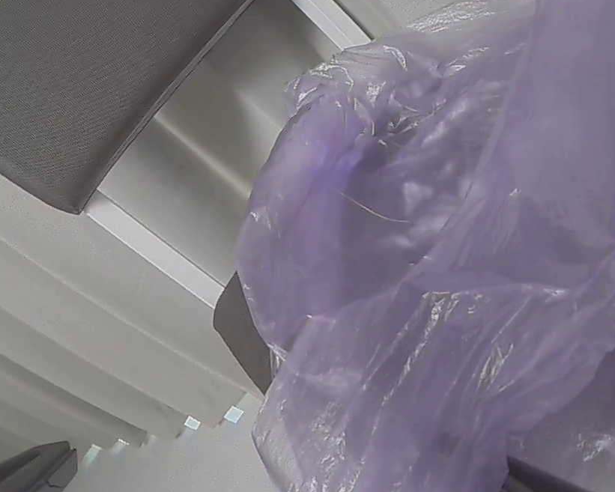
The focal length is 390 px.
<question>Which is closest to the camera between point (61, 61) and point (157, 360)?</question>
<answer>point (61, 61)</answer>
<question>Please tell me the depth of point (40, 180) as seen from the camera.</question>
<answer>286 millimeters</answer>
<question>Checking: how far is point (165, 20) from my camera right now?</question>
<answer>320 millimeters</answer>
